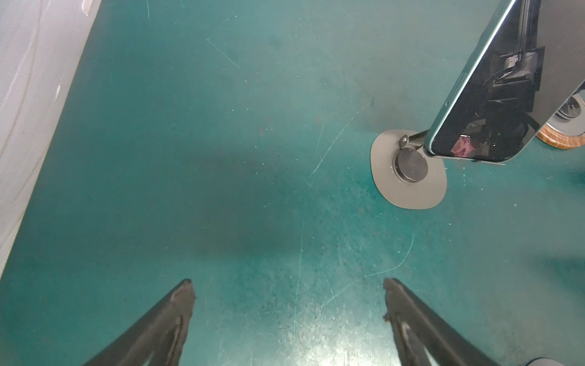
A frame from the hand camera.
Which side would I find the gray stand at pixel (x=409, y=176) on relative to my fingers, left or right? Right
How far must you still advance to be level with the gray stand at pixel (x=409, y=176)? 125 mm
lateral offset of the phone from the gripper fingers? 136 mm right
